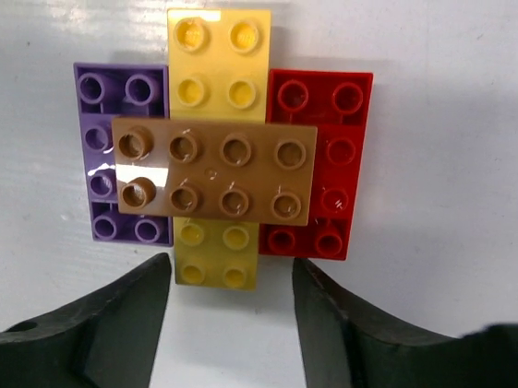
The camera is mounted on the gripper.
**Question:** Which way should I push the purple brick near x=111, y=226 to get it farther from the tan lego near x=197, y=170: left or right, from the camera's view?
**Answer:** left

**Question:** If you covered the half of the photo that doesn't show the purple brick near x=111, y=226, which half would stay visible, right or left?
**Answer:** left

